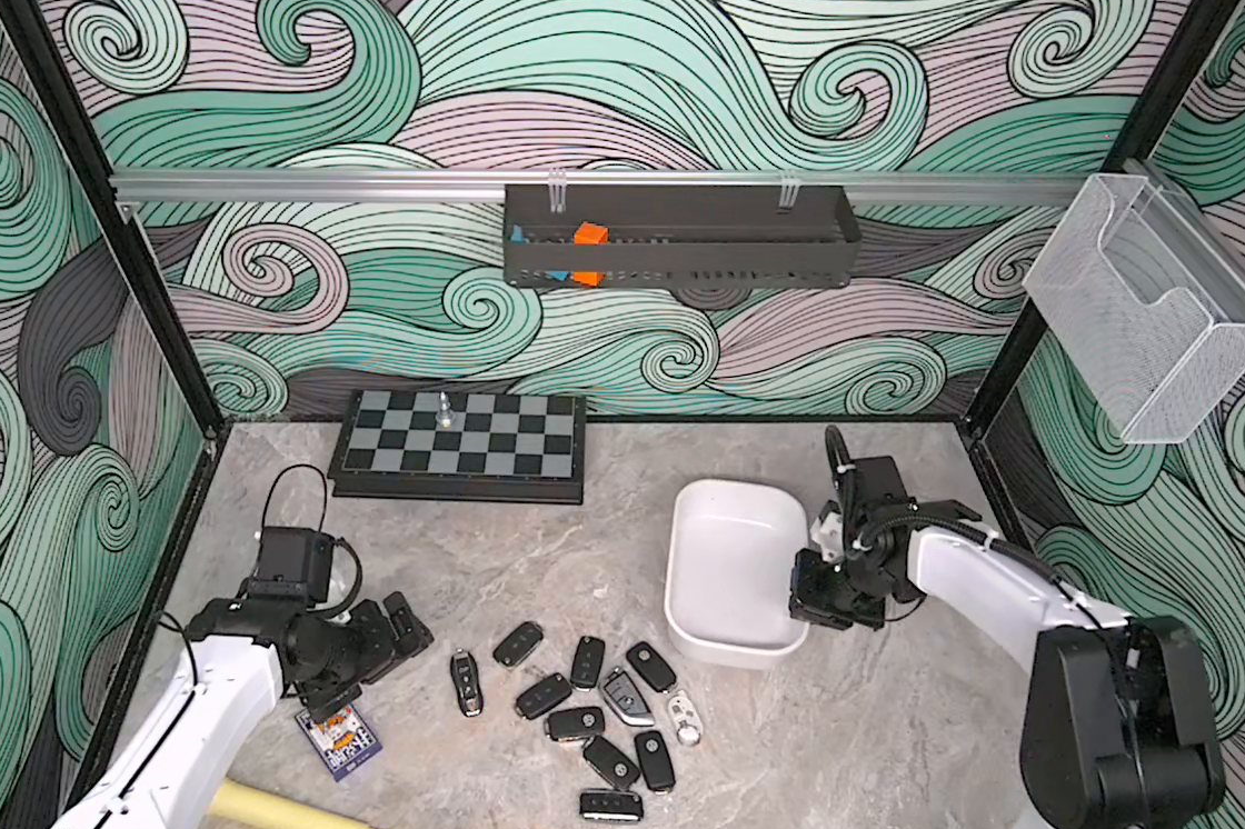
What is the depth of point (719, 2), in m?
0.833
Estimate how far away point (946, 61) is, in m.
0.878
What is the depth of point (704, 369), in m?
1.215
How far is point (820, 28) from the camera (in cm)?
85.4
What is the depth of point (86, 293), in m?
0.962
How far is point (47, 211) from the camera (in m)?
0.891
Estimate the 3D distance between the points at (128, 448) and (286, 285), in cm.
29.9
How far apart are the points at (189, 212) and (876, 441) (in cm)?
100.0
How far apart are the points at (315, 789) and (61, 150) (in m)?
0.773
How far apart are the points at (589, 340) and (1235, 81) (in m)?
0.756
